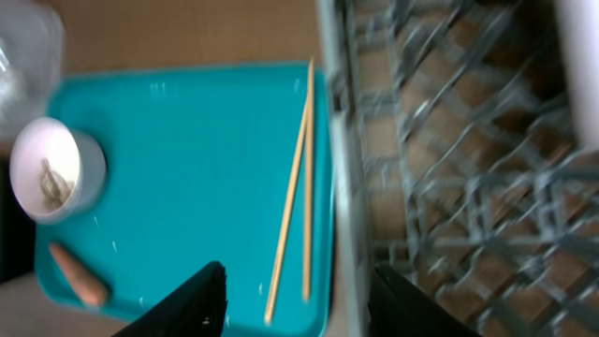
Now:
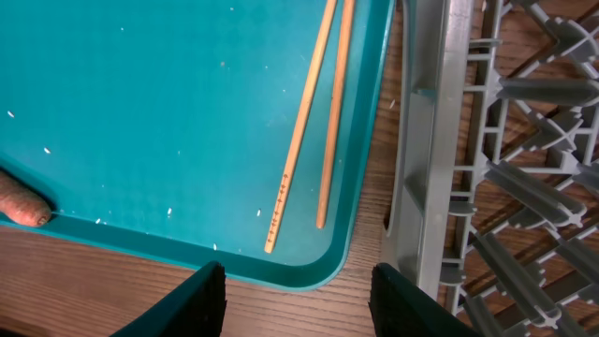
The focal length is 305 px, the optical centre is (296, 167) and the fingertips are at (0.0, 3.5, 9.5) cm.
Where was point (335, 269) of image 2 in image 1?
[320, 332]
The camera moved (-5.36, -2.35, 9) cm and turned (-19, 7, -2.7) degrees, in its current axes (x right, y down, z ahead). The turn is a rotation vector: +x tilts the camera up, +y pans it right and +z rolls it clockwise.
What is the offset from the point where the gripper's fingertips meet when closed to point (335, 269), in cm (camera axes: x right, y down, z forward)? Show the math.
Match in image 1: (320, 332)
Lens distortion: small
Without the rotation = (320, 332) rotated by (19, -7, 2.7) degrees = (277, 217)
Disparity in x = 277 - 335 = -58 px
Pixels from centre = 277 - 296 = -19 px
Depth = (focal length × move right - pixels from centre × move ahead) / disparity = (305 × (-5.36) - (-19) × 9) / (-58) = (-1634.8 - (-171)) / (-58) = -1463.8 / (-58) = 25.2 cm
Right of the camera = (x - centre x) × depth / focal length = (335 - 296) × 25.2 / 305 = 3.2 cm
Down from the camera = (y - centre y) × depth / focal length = (269 - 167) × 25.2 / 305 = 8.4 cm
From the fingertips = (right, down, depth) - fingertips = (3.2, 8.4, 25.2) - (0.0, 3.5, 9.5) = (3.2, 4.9, 15.7) cm
Between the fingers? no
